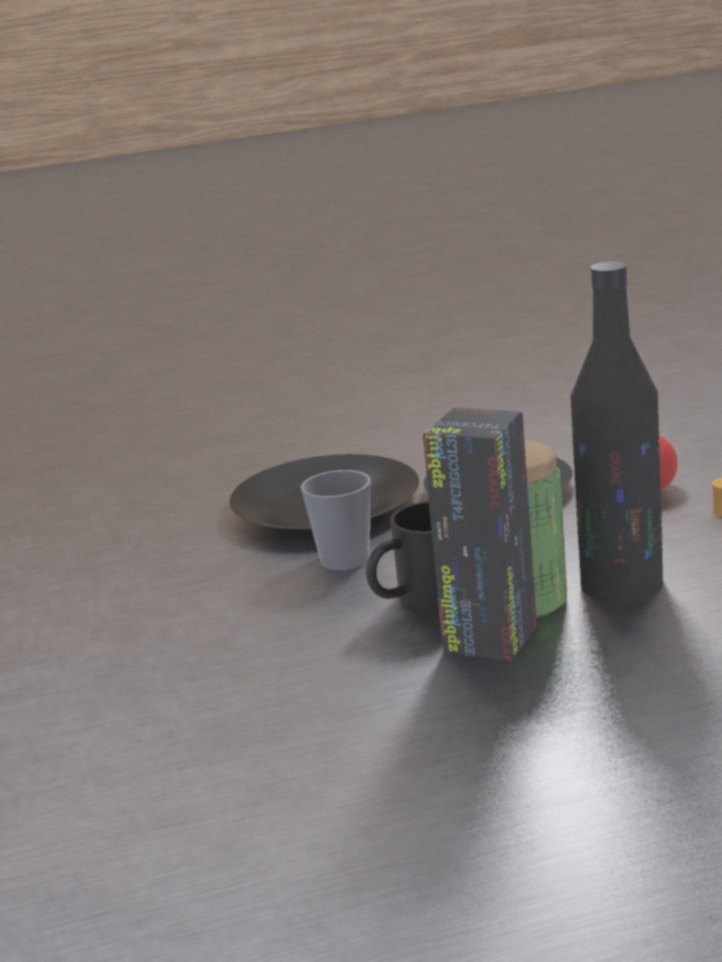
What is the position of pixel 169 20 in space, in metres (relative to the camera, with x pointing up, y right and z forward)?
(1.423, -0.590, 4.268)

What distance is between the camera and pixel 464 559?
115.2cm

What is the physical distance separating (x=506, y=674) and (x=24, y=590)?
53.2 centimetres

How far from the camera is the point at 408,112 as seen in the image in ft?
14.930

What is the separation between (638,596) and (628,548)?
0.050 metres

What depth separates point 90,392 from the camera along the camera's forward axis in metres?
2.026

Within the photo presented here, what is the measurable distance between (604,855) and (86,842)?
369mm

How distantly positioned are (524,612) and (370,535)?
0.952 feet

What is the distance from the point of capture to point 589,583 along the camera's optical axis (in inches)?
49.58

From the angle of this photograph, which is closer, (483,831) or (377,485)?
(483,831)

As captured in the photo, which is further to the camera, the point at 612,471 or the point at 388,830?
the point at 612,471

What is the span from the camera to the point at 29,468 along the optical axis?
174.9cm

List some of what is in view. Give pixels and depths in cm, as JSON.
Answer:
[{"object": "plate", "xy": [284, 498], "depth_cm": 155.4}, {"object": "box", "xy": [481, 531], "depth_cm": 113.4}]

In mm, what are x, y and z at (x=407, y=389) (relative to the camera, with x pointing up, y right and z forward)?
(125, 63, 1881)

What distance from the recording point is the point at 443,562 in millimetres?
1163

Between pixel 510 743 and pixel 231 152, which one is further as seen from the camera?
pixel 231 152

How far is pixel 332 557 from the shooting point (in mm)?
1369

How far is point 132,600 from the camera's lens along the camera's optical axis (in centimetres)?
136.1
